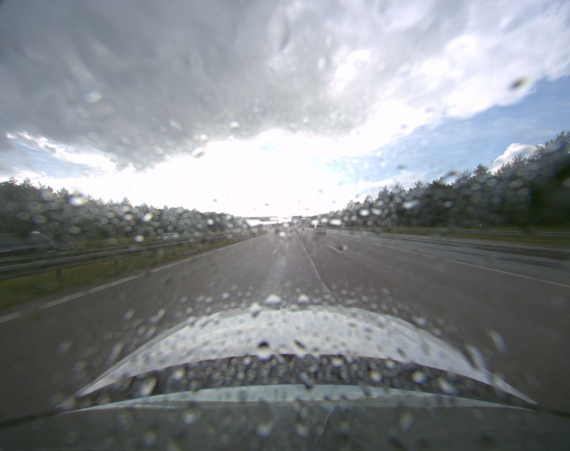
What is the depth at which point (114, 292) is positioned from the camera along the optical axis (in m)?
5.27

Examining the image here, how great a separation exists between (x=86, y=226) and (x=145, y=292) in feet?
242

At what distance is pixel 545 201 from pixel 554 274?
809 inches

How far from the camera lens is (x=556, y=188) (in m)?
22.1

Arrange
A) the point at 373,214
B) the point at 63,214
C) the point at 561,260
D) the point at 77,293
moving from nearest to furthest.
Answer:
the point at 77,293 < the point at 561,260 < the point at 63,214 < the point at 373,214

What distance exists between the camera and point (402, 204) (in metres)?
51.6

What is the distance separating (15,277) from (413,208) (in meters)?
52.4

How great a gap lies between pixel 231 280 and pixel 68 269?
457 centimetres

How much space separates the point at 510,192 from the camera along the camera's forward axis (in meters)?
24.5

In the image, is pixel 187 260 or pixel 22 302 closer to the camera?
pixel 22 302

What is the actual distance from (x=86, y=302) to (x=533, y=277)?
443 inches

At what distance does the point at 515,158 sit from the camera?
26.8 meters

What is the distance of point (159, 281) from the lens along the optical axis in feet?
20.4

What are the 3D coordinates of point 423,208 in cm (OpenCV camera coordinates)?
(2729, -317, 4337)

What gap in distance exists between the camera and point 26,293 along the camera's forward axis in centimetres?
483

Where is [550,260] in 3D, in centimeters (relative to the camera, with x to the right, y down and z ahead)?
(1015, 138, 828)

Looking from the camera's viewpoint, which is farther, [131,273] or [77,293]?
[131,273]

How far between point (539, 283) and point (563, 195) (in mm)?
24002

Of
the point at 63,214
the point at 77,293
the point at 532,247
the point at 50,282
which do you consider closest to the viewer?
the point at 77,293

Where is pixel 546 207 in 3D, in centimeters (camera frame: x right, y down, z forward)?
(2427, -152, 2008)

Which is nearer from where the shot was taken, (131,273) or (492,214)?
(131,273)

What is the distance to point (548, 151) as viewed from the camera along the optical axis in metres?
20.3

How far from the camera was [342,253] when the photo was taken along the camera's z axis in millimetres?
11624
